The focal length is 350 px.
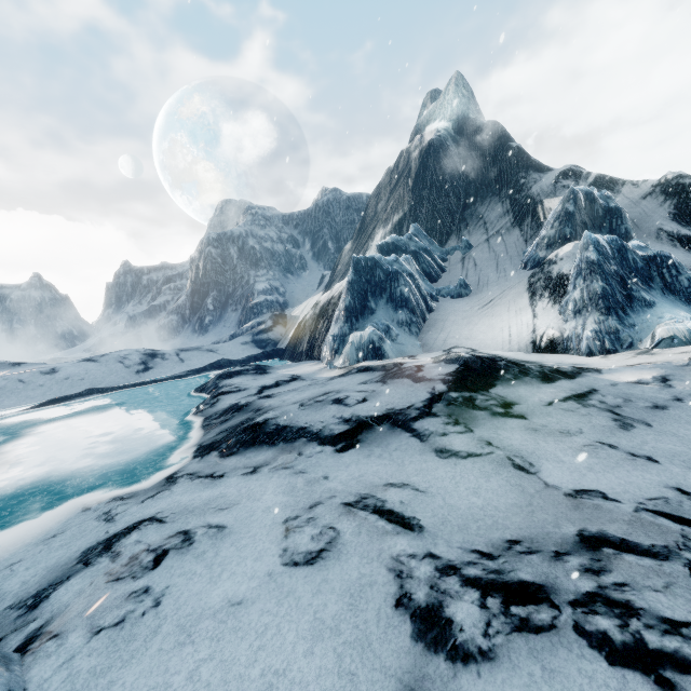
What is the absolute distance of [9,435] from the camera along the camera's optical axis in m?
16.3

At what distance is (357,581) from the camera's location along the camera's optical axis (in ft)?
12.9

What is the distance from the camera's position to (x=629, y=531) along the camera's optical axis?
4023mm

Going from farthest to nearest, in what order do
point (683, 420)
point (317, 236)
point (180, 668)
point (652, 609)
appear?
1. point (317, 236)
2. point (683, 420)
3. point (180, 668)
4. point (652, 609)

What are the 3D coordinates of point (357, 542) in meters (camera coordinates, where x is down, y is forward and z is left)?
(2.59, 4.54, -0.16)

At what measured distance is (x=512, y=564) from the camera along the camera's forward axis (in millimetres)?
3740

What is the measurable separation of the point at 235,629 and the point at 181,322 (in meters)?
65.6

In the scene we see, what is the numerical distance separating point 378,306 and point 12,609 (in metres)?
21.8

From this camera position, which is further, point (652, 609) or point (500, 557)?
point (500, 557)

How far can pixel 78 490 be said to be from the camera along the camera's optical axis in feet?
30.6

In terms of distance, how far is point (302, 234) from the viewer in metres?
77.2

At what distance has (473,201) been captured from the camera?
37812 mm

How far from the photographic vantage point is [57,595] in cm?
445

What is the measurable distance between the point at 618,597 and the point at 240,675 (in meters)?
3.42

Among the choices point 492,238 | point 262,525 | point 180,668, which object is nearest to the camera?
point 180,668

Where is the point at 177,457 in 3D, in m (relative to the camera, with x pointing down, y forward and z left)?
(3.32, 10.27, 4.99)

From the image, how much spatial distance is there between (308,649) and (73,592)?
336cm

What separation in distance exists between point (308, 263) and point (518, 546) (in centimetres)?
6765

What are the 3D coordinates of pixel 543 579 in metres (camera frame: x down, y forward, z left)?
(2.33, 3.44, -1.97)

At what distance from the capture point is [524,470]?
235 inches

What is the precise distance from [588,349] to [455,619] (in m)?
15.6

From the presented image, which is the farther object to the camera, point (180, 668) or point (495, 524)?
point (495, 524)
